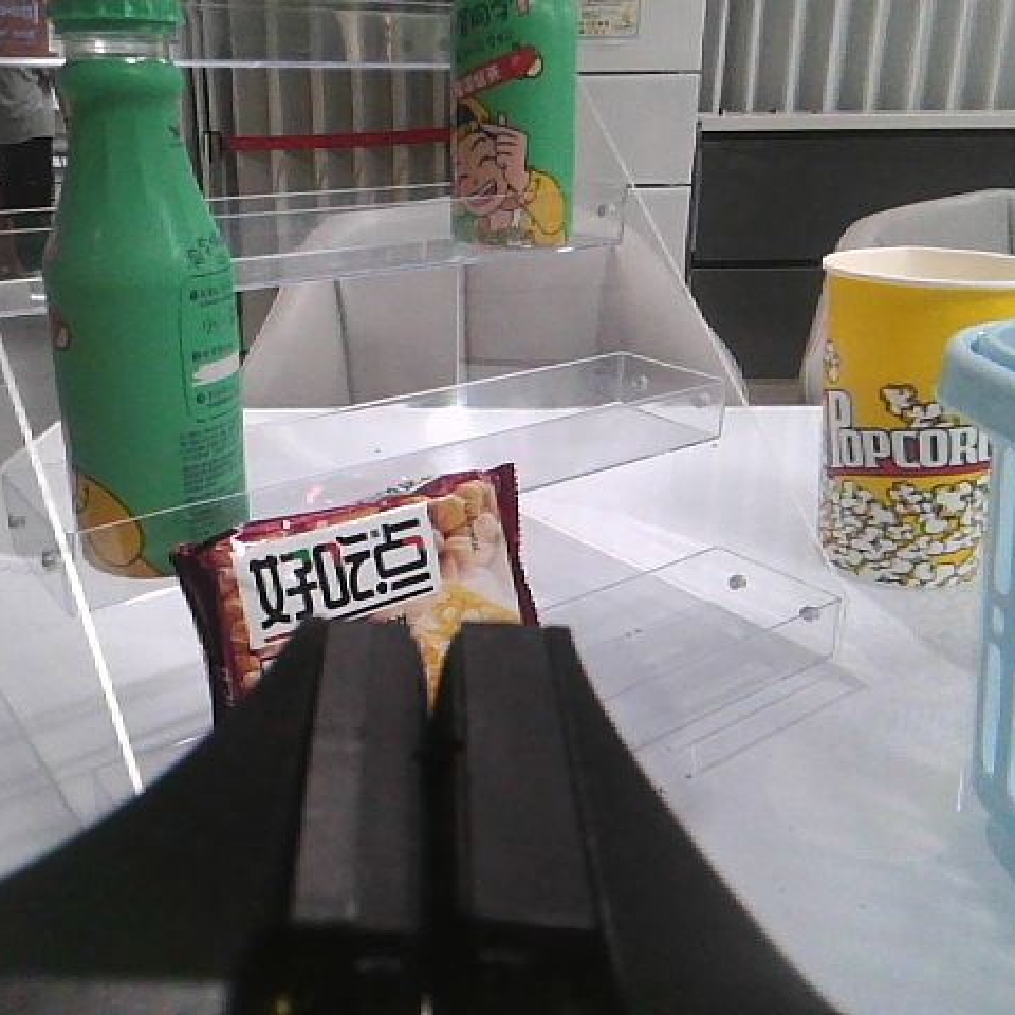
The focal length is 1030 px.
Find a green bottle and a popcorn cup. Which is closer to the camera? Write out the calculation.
Green bottle: pixel (140, 280), depth ≈ 35.2 cm
Popcorn cup: pixel (906, 464), depth ≈ 56.9 cm
Depths: 35.2 < 56.9
Closer to the camera: green bottle
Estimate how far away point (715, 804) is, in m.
0.419
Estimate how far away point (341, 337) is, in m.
1.123
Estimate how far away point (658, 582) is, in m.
0.609
